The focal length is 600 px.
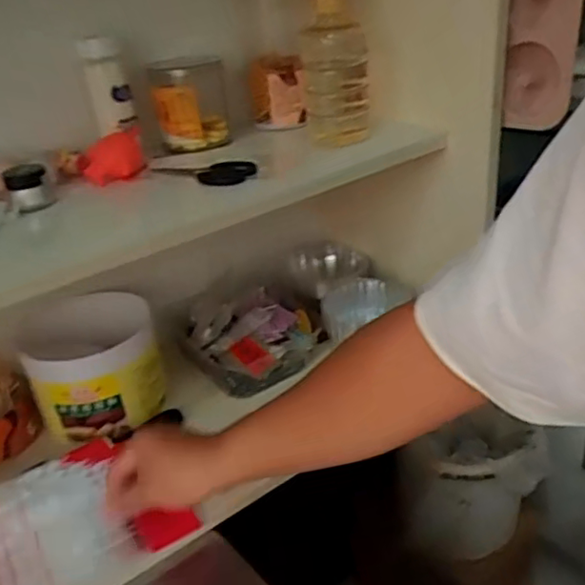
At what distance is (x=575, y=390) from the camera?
0.309m

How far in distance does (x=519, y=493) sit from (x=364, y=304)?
1.693ft

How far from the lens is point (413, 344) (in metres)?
0.403

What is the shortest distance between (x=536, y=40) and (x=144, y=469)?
53.9cm

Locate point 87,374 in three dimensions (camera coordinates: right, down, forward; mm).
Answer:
(-209, 84, 610)

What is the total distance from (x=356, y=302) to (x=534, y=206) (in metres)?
0.529

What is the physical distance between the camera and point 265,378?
0.714 meters

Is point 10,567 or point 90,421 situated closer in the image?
point 10,567

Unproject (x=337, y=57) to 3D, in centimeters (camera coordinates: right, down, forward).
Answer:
(4.7, -24.6, 62.7)

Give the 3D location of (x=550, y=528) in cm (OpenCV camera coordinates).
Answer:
(50.7, 46.4, 118.0)

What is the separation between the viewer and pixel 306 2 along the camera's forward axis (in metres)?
0.796

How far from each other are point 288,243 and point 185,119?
27.3cm

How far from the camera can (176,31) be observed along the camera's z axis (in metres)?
0.761

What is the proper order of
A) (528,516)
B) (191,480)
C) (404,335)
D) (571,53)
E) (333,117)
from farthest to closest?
(528,516) → (333,117) → (571,53) → (191,480) → (404,335)

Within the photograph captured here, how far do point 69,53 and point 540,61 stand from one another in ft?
1.486

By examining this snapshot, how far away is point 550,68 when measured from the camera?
597mm

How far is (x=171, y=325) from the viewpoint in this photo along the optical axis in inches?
30.89

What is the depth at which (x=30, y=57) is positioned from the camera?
540mm

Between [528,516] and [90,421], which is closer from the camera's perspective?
[90,421]

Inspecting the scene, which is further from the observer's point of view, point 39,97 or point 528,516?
point 528,516

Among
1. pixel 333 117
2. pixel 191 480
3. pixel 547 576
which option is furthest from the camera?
pixel 547 576

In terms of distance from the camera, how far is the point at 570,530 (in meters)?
1.177

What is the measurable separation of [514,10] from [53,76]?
44.6 centimetres
